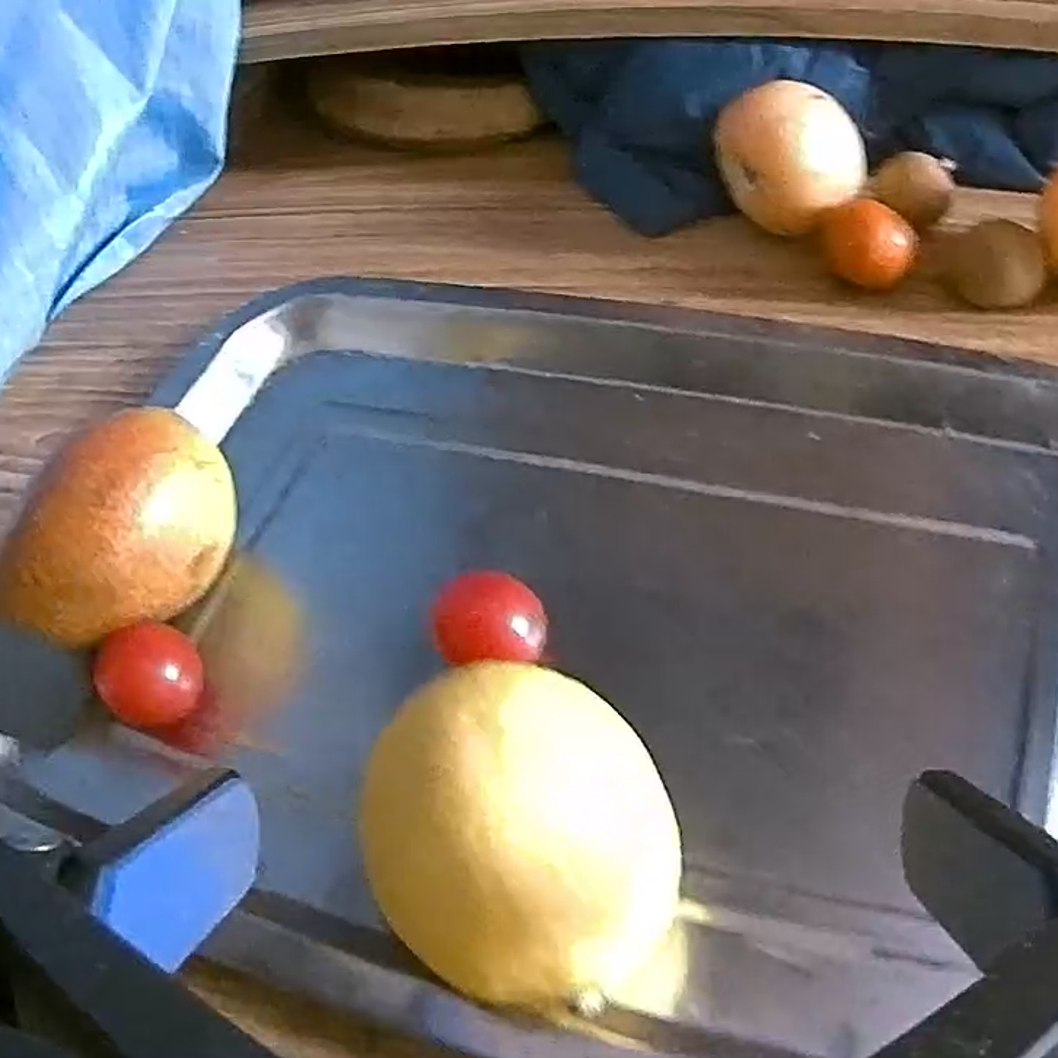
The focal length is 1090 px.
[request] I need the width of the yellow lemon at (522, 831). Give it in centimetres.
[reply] 5.4 centimetres.
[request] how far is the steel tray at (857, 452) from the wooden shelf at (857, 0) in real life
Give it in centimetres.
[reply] 16.5 centimetres.
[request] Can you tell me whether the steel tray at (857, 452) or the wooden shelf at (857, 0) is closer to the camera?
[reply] The steel tray.
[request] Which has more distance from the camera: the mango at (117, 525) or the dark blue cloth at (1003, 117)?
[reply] The dark blue cloth.
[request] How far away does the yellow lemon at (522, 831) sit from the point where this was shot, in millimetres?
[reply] 166 millimetres.
